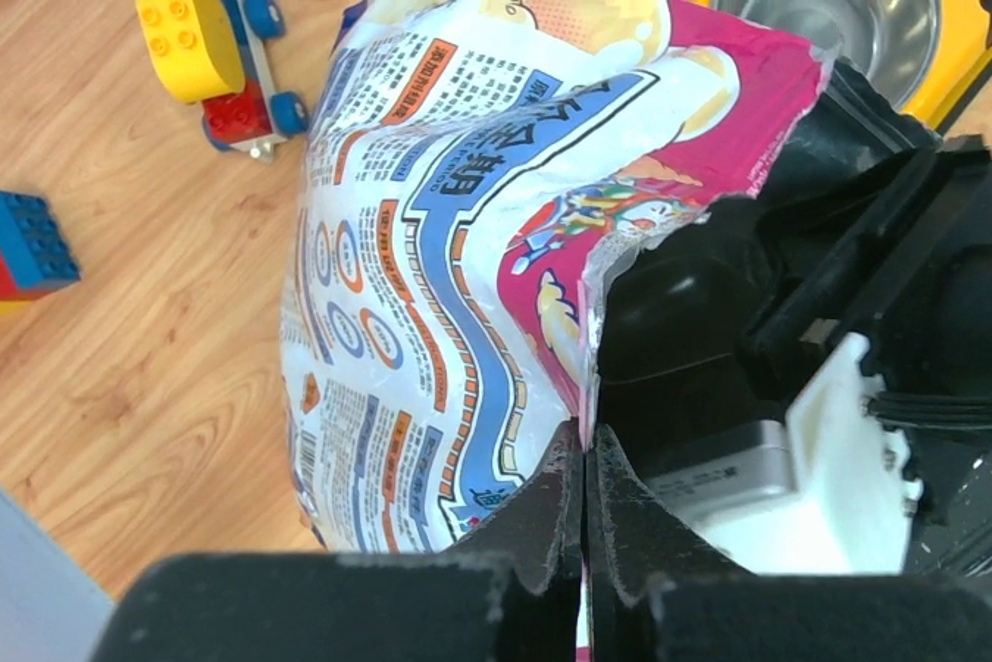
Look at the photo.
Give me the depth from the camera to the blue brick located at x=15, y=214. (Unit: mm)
418 mm
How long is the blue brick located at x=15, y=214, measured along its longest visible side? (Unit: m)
0.068 m
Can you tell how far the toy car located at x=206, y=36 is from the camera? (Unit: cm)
35.2 cm
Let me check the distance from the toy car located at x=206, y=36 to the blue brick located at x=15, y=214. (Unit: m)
0.198 m
